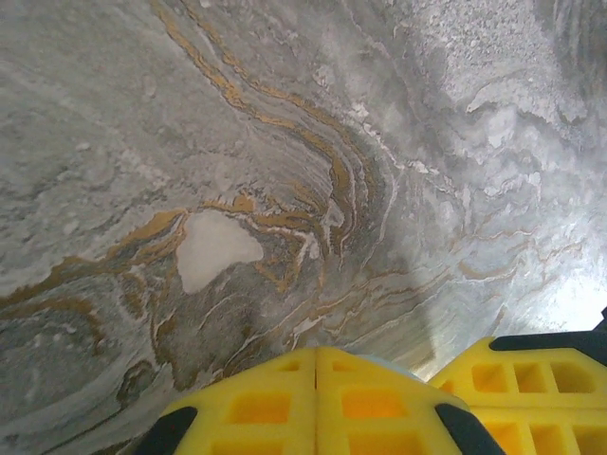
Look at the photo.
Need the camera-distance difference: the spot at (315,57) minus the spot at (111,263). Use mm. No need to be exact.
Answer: 22 mm
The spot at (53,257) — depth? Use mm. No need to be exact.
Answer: 69 mm
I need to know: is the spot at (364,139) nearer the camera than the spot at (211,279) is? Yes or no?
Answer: no
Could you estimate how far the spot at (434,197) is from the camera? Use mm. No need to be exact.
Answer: 136 mm
